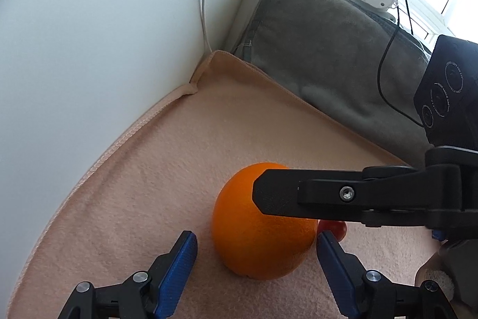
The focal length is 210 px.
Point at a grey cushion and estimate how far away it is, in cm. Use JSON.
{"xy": [331, 50], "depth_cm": 25.3}
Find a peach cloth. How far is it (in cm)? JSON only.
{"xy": [139, 207], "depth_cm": 12.3}
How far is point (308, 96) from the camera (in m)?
0.305
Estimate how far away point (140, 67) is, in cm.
12.4
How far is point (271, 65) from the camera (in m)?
0.284
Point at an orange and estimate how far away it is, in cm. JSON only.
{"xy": [257, 242], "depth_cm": 9.6}
